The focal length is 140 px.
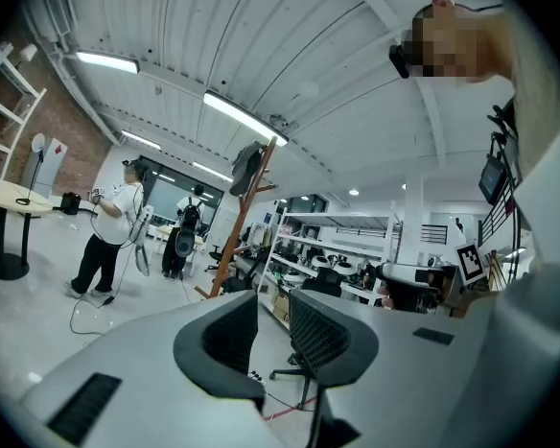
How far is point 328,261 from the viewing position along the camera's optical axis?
7.350ft

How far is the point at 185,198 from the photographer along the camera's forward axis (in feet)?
7.258

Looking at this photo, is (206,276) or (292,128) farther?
(206,276)

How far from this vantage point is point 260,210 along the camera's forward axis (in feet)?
19.324

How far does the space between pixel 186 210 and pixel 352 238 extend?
7566mm

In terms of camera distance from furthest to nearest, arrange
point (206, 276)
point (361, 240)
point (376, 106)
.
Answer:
point (361, 240), point (206, 276), point (376, 106)

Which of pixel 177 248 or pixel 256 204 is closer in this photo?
pixel 177 248

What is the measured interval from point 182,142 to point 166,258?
2.743 m

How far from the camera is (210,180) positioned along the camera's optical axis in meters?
4.629

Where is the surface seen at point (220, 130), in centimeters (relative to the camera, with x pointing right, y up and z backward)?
(-114.4, 180.3, -236.1)

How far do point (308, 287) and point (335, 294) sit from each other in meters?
0.366

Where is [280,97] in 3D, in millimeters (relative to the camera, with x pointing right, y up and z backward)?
(22, 1569, -1441)

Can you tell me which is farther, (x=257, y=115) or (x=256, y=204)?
(x=256, y=204)

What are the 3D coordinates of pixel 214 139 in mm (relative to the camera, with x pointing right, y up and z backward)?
(-1413, 1838, -2682)

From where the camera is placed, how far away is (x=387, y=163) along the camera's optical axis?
1.929 meters

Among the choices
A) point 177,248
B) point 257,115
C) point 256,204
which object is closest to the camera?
point 257,115

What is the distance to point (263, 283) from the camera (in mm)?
3390

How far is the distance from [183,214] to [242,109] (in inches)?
71.22

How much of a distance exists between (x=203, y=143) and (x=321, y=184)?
2963mm

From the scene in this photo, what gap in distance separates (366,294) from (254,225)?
16.188 ft

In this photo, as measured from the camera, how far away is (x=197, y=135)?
2624mm

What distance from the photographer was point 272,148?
65.0 cm

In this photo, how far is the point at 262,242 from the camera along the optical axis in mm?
5948
